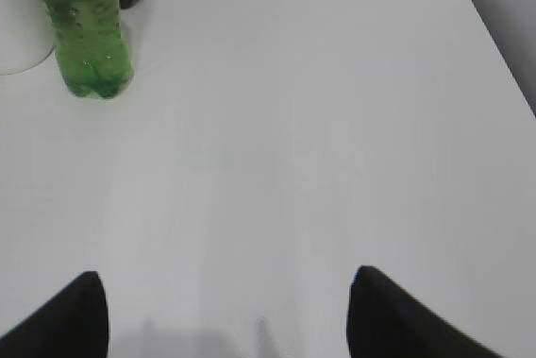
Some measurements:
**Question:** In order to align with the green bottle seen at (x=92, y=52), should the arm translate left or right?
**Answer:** left

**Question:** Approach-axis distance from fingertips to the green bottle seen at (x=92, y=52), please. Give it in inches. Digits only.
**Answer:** 9.4

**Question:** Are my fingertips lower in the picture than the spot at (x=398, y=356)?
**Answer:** no

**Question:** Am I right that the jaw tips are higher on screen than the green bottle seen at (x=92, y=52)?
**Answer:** no

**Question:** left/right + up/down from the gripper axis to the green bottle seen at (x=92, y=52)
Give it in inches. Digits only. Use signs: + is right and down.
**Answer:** [-3.6, -1.5]

